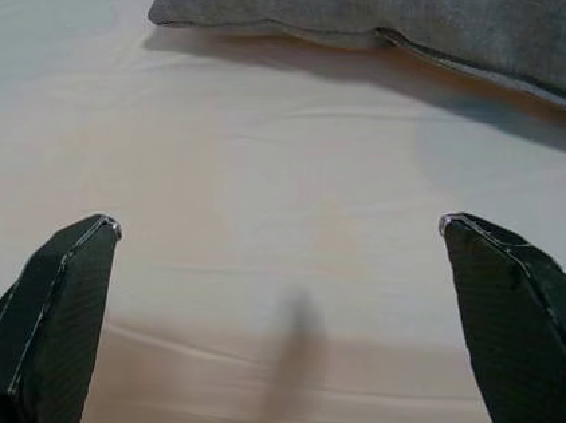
Give me the depth of the point at (565,280).
~8.5 cm

Which is nearer to us in this shot, the point at (309,300) or the point at (486,293)?
The point at (486,293)

Determine whether the point at (91,233) or the point at (31,50) is closer to the camera.
The point at (91,233)

What is the depth value of the point at (130,155)?
~24.9 cm

Estimate how far from the lens the point at (244,244) is.
~22.3 cm

If you measured straight from the point at (244,244) to the point at (486,293) with a ruler, what would you get?
~13.6 cm

